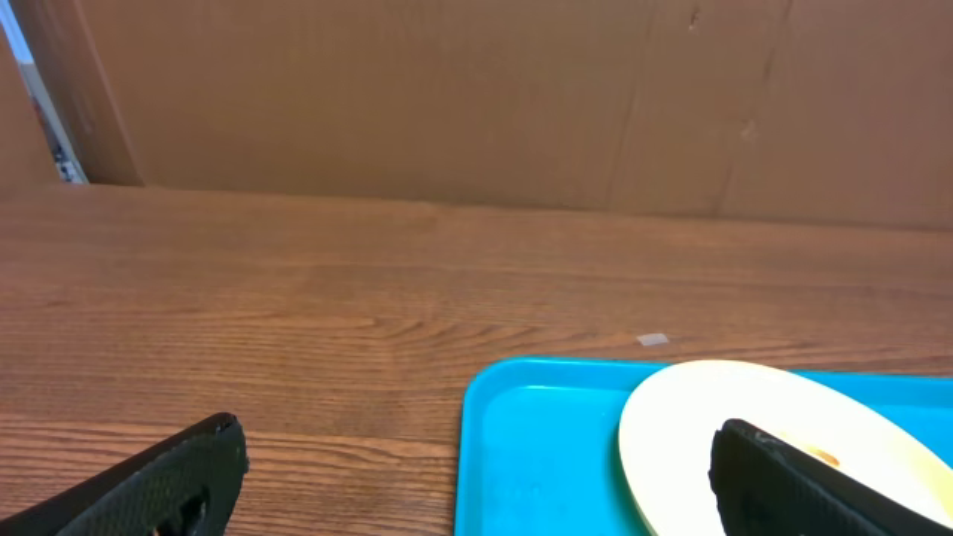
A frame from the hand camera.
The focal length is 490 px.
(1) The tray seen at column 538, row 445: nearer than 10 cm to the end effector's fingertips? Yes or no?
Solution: No.
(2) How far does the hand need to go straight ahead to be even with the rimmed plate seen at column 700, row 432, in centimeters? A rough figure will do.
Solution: 16
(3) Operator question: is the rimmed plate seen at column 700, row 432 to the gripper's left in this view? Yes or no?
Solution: No.
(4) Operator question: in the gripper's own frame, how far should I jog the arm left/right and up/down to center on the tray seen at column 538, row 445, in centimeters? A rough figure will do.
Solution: 4 to the right, 16 down
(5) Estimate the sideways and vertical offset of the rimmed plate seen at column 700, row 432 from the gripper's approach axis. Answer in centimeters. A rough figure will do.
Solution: 14 to the right, 16 down
